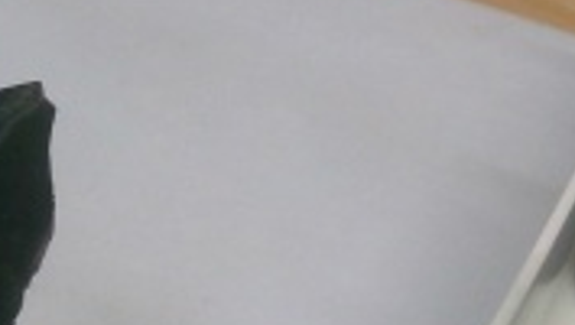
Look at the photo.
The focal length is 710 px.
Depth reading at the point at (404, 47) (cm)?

About 39.0 cm from the camera.

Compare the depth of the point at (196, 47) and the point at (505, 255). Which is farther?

The point at (196, 47) lies farther out.

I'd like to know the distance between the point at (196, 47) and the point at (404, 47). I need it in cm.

My estimate is 11.5 cm.

